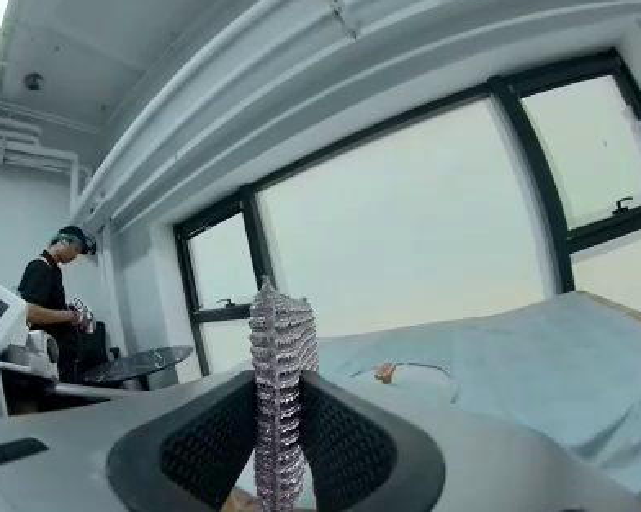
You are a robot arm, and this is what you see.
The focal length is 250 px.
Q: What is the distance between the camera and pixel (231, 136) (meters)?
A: 1.42 m
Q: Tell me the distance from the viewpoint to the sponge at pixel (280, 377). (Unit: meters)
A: 0.09 m
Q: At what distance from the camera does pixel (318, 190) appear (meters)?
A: 1.60 m
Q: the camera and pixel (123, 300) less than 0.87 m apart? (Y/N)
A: N
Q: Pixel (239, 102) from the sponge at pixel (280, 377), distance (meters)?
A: 1.42 m
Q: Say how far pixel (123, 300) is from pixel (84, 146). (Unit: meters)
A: 1.87 m
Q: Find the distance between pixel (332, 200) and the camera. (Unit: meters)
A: 1.56 m
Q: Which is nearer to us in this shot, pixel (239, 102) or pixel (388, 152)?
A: Pixel (239, 102)
